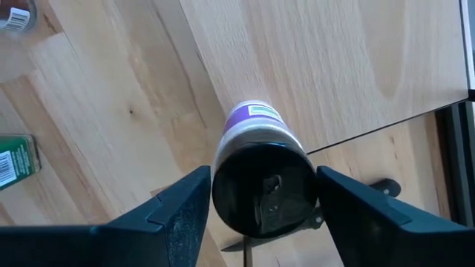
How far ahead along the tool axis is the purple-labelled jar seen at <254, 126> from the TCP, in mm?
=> 16 mm
